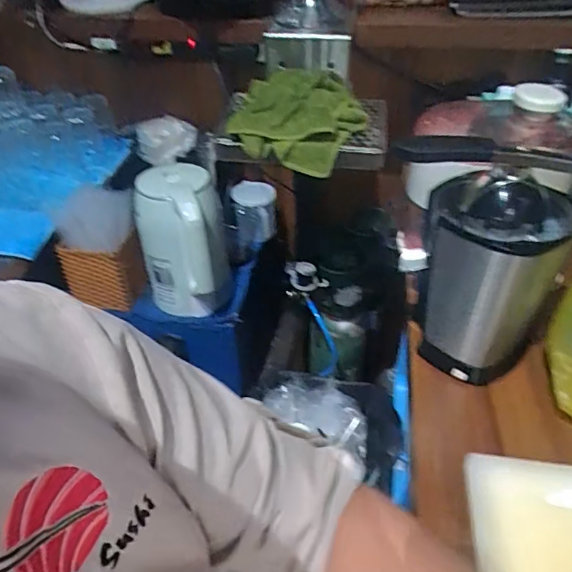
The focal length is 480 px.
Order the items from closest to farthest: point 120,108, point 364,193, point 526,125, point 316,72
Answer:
point 526,125 < point 316,72 < point 364,193 < point 120,108

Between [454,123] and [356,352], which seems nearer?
[454,123]

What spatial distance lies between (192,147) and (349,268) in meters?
0.434

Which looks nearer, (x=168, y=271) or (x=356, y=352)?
(x=168, y=271)

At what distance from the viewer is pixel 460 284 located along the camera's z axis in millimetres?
562

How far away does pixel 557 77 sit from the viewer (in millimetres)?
803

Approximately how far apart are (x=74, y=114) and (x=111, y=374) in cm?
102.0

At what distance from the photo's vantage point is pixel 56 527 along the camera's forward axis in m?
0.179

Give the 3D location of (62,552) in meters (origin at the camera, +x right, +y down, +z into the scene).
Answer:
(-0.083, 0.098, 0.179)

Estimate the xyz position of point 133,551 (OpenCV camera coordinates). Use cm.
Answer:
(-6.2, 10.9, 19.9)

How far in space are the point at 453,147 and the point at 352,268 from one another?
49.2 centimetres

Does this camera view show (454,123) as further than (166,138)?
No

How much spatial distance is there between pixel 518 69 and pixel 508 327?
0.499m

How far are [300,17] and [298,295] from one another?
533 mm

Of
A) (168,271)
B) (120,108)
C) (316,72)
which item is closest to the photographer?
(316,72)

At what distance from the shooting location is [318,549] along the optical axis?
29.0cm

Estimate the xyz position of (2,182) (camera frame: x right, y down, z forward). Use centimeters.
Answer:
(-57.8, -21.2, 98.9)

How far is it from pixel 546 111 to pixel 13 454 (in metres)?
0.711

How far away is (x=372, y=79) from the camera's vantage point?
80.5 cm

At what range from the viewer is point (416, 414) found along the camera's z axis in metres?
0.647

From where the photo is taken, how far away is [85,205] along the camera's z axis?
93.6cm

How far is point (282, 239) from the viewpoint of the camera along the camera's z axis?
1111 millimetres

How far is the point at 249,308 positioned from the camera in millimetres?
1193
